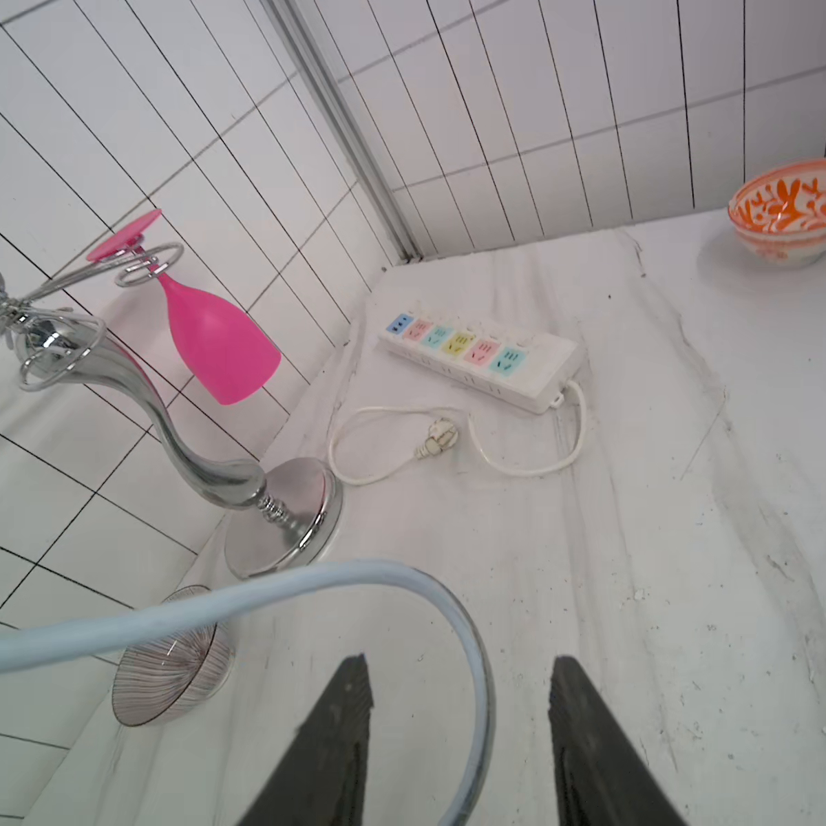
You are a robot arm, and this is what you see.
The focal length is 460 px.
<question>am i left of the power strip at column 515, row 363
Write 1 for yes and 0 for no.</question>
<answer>1</answer>
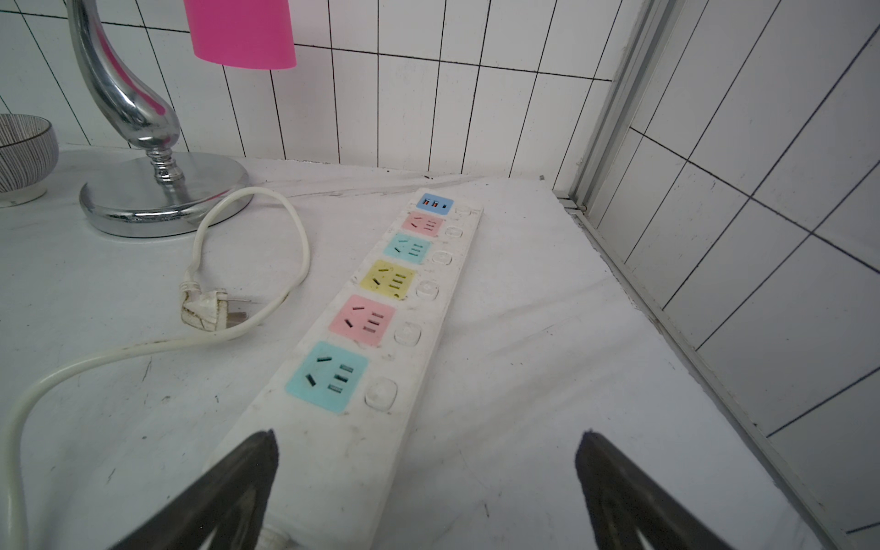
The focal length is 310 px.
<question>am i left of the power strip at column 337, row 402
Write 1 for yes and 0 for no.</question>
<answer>0</answer>
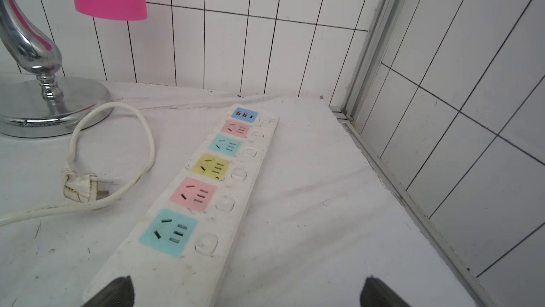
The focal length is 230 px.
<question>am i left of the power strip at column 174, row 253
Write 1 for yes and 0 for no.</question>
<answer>0</answer>
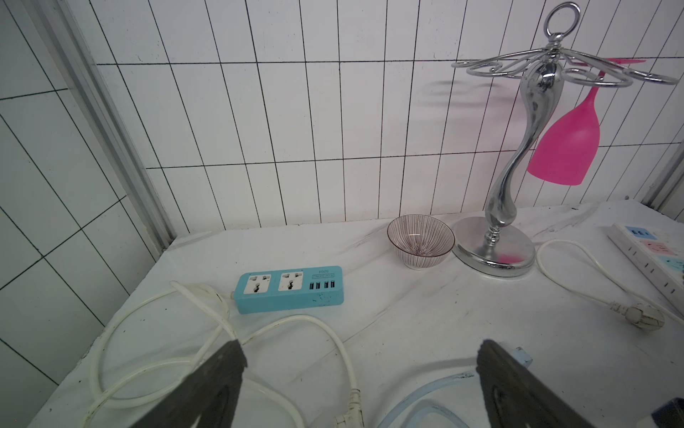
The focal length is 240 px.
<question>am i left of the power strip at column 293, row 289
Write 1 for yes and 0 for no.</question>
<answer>0</answer>
